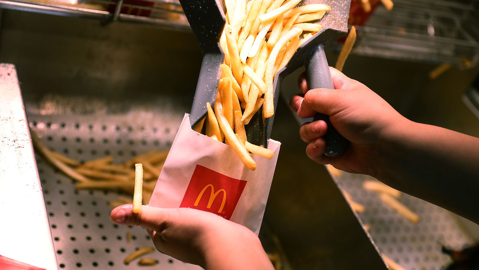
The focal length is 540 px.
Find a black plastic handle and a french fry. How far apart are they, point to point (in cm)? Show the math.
Black plastic handle: pixel (324, 81), depth ≈ 56.5 cm
French fry: pixel (271, 71), depth ≈ 54.2 cm
Difference across the image ≈ 5.7 cm
Depth difference = 56.5 - 54.2 = 2.3 cm
Total distance = sqrt(difference across the image^2 + depth difference^2) = sqrt(5.7^2 + 2.3^2) = 6.1 cm
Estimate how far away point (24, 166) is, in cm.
51.1
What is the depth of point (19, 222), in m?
0.472
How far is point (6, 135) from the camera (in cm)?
52.9
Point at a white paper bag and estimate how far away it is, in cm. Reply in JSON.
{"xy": [214, 179], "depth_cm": 51.9}
